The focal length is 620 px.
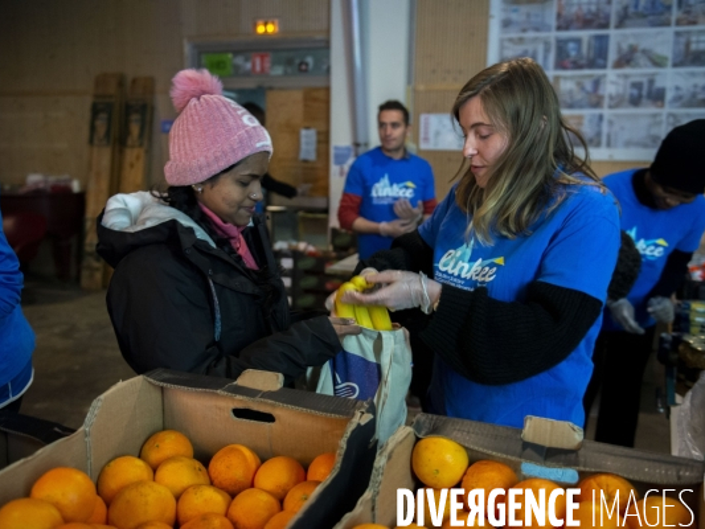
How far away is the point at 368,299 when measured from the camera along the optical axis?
1402 millimetres

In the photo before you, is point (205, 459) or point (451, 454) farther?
point (205, 459)

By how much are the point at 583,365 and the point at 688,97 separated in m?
4.19

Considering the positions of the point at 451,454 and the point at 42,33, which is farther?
the point at 42,33

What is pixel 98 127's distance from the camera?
6.54 m

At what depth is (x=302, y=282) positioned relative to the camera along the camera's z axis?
4.58 m

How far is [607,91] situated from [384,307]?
163 inches

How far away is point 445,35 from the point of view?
5132 millimetres

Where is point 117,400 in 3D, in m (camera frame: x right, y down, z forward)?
(-0.38, 0.22, 1.00)

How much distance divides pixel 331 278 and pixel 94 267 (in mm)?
3371

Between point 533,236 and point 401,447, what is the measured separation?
60cm

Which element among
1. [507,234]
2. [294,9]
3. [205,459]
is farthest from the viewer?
[294,9]

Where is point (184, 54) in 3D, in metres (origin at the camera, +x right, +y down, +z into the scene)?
(-1.68, -2.10, 6.18)

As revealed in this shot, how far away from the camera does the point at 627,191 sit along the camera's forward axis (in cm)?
265

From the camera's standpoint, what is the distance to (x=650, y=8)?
15.4 ft

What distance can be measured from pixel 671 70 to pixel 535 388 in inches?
169

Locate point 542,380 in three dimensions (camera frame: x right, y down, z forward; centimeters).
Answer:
(41, 25, 134)

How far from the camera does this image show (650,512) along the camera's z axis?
2.79ft

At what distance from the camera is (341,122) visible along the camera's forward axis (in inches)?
223

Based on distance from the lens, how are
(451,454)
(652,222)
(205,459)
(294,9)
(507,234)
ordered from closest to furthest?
(451,454) → (205,459) → (507,234) → (652,222) → (294,9)

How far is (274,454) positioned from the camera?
1048 millimetres

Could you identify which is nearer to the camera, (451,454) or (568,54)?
(451,454)

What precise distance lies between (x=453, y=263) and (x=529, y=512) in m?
0.66
